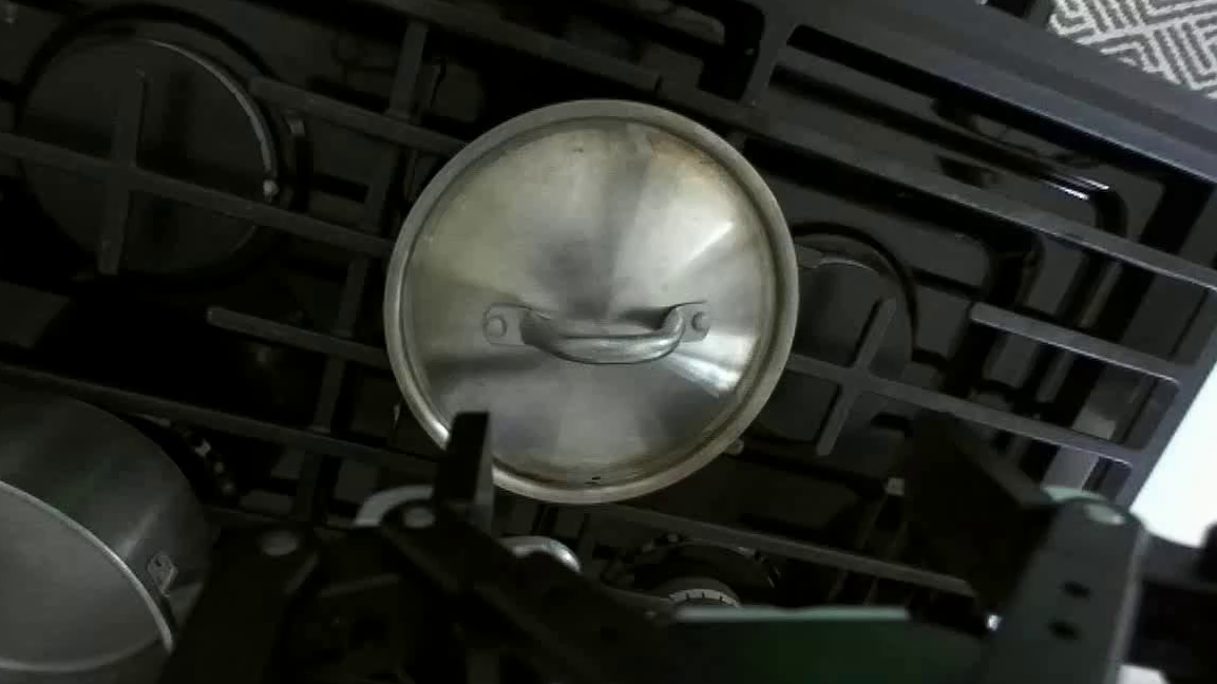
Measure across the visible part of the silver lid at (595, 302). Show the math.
Actual size ≈ 19.5 cm
Opposite edges: (426, 185), (757, 415)
Size in the image = sqrt((757 - 426)^2 + (415 - 185)^2) = 403 px
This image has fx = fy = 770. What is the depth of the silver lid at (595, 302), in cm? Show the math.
Depth = focal length * actual size / size in the image = 770 * 19.5 / 403 = 37.3 cm
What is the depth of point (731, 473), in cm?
43.9
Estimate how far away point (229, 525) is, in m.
0.392
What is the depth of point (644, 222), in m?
0.349
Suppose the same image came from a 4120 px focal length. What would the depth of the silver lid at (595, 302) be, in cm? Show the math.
Depth = focal length * actual size / size in the image = 4120 * 19.5 / 403 = 199.4 cm
